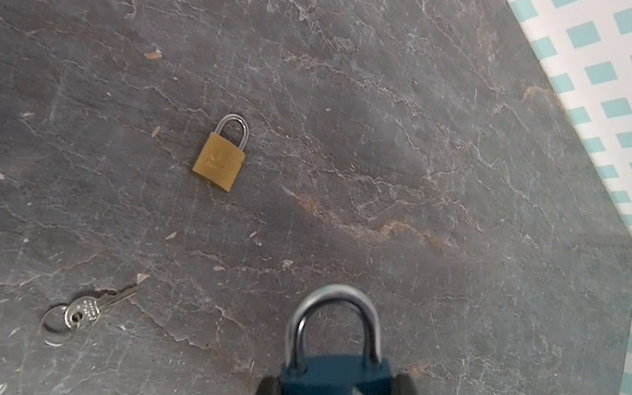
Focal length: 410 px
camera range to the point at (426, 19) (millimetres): 362
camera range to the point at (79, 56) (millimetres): 205
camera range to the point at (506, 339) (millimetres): 425
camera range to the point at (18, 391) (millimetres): 192
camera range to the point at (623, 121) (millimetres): 546
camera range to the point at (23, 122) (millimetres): 192
